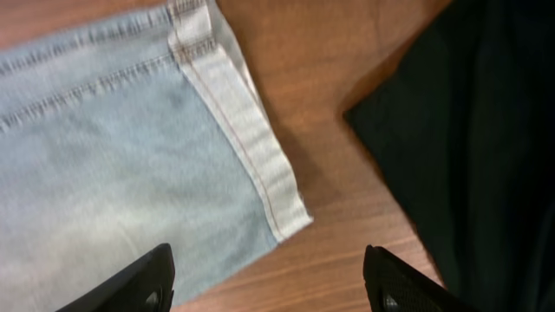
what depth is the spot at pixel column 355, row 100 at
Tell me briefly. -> The depth of the spot at pixel column 355, row 100 is 9.4 in.
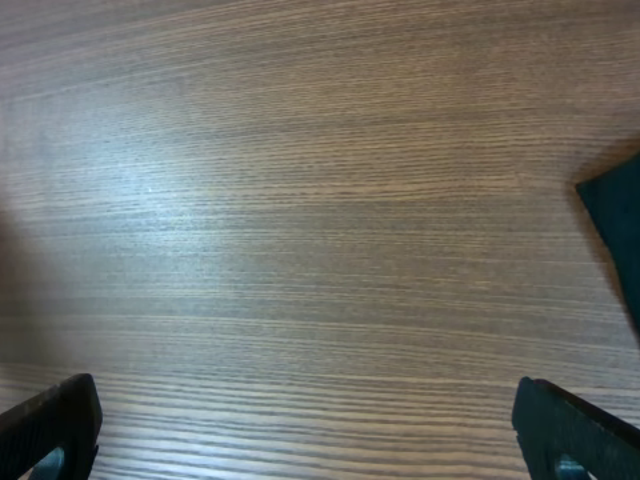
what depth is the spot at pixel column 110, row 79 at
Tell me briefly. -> The depth of the spot at pixel column 110, row 79 is 13.4 in.
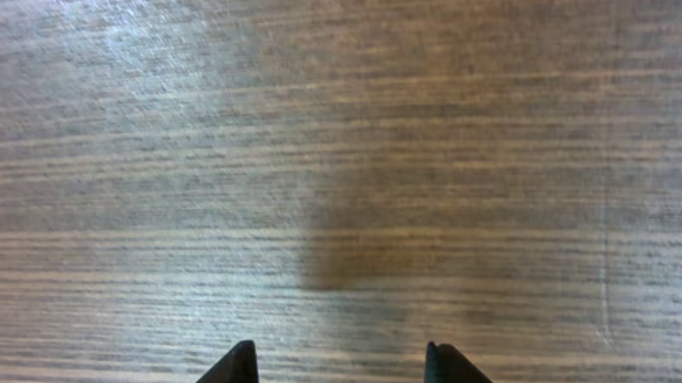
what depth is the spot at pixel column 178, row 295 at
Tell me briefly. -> The depth of the spot at pixel column 178, row 295 is 4.7 in.
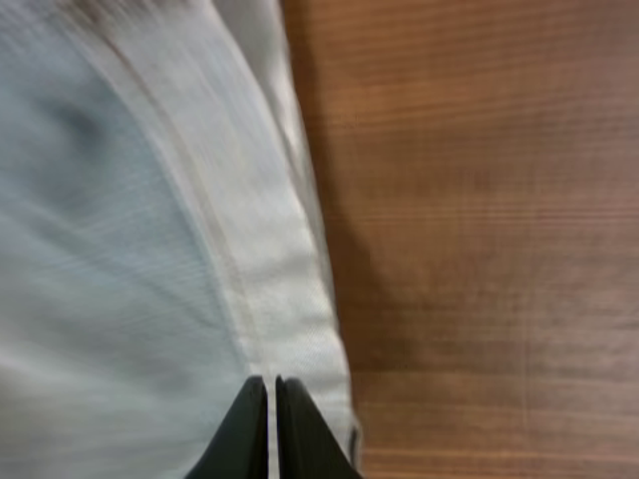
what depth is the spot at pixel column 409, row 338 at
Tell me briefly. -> The depth of the spot at pixel column 409, row 338 is 5.9 in.
